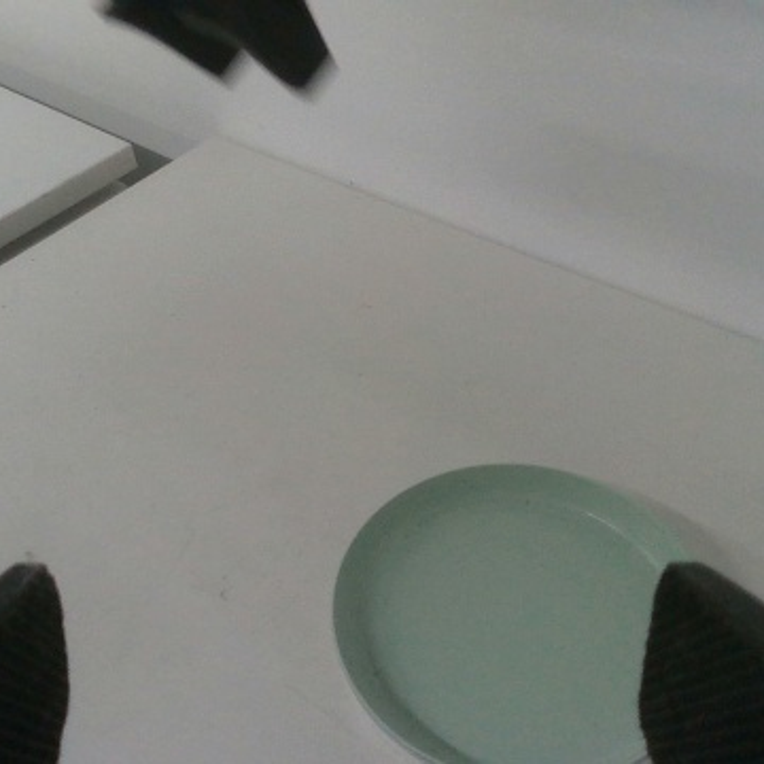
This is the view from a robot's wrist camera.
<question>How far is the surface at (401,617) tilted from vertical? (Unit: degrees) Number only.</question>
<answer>89</answer>
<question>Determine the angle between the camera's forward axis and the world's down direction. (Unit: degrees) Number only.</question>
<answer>45</answer>
